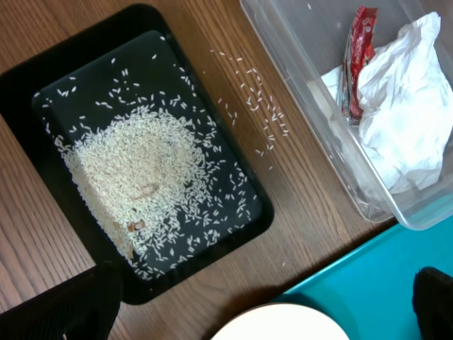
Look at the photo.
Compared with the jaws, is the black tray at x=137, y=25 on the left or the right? left
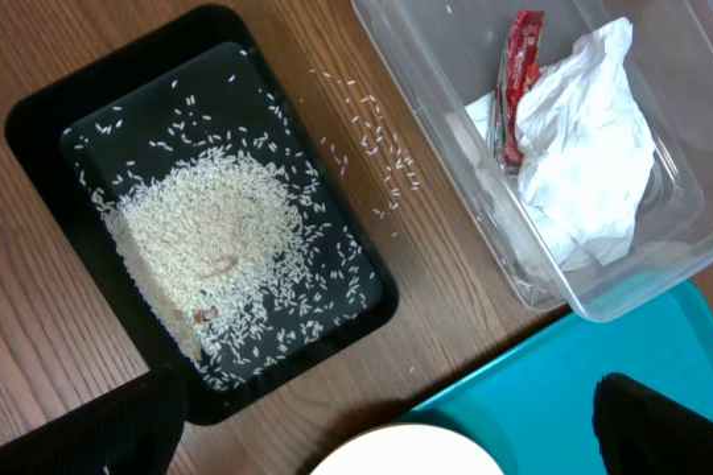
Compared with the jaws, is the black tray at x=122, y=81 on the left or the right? left
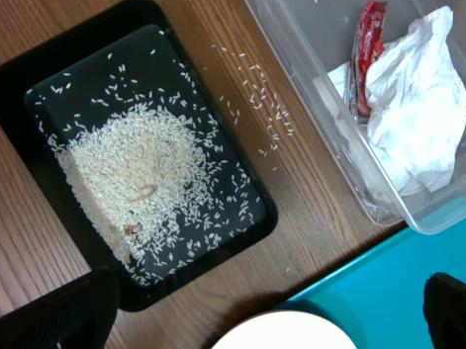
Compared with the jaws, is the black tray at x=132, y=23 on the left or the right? left
